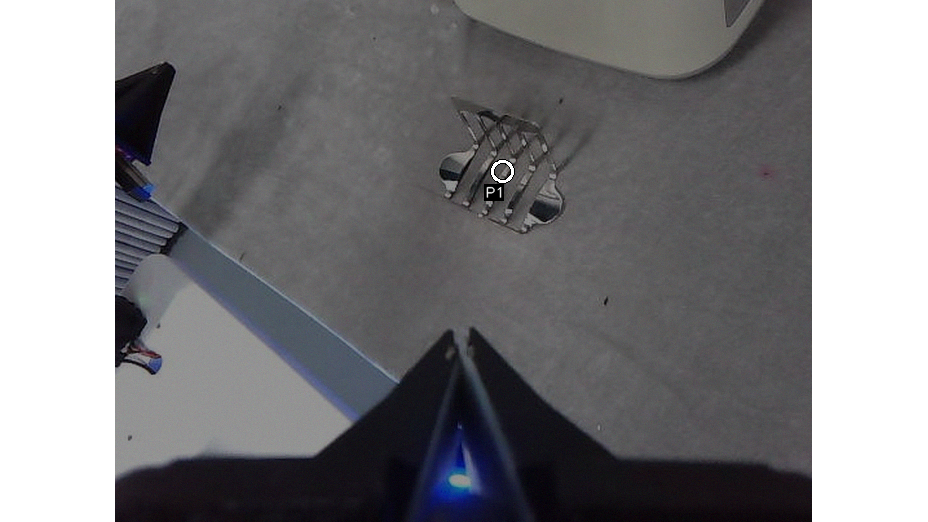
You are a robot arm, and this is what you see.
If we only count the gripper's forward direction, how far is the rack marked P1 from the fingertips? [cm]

Close to 35.2 centimetres.

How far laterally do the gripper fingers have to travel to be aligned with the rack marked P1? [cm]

About 3.3 centimetres to the right, I think.

